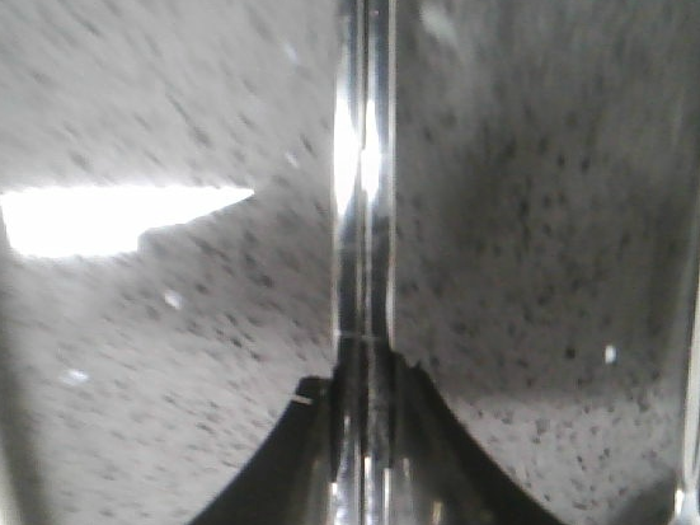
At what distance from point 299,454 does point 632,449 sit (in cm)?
9.8

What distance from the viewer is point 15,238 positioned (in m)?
0.130

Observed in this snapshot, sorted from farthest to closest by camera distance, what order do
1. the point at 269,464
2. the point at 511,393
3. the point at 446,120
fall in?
the point at 511,393 > the point at 446,120 > the point at 269,464

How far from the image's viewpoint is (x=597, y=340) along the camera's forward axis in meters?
0.139

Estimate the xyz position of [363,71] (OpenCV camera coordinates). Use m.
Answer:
(0.003, -0.036, 0.118)

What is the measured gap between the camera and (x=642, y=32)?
0.386 feet

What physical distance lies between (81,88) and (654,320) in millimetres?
128

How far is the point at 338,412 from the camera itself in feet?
0.367

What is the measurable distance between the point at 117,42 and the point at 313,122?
3.9 centimetres

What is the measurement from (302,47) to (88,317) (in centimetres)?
7.3

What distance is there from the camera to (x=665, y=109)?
122 millimetres

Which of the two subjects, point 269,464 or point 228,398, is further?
point 228,398

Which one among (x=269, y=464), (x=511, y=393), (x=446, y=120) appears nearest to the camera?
(x=269, y=464)

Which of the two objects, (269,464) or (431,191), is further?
(431,191)

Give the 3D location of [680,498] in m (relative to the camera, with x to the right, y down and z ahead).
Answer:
(0.080, 0.057, 0.152)

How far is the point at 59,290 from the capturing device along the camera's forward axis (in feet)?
0.441

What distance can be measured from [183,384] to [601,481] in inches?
3.98

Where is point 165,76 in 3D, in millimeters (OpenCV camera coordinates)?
(-35, -35, 120)

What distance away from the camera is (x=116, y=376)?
0.141 metres

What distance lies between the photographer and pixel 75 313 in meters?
0.136

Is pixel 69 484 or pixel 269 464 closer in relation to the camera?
pixel 269 464

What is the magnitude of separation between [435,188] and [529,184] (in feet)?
0.063

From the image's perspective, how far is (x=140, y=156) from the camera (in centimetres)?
12.5
